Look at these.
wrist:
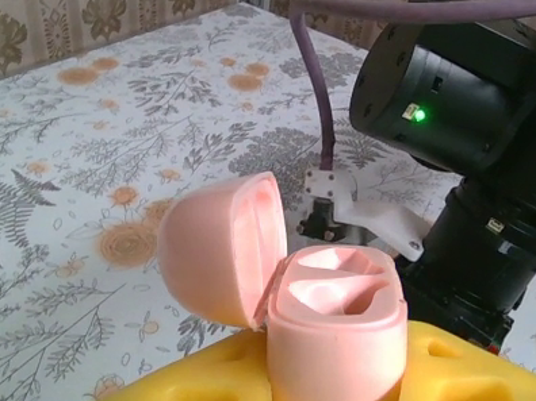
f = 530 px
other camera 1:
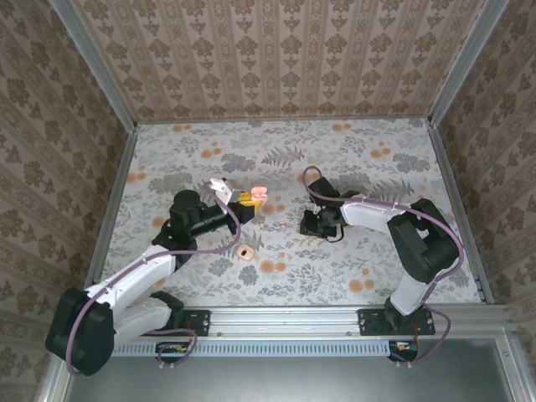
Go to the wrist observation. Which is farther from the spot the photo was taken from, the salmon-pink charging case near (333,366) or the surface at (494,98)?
surface at (494,98)

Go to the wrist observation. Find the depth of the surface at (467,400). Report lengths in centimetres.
7.0

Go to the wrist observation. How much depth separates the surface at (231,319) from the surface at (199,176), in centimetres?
40.2

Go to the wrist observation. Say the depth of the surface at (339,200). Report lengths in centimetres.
29.0

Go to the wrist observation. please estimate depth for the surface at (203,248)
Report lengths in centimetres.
7.3

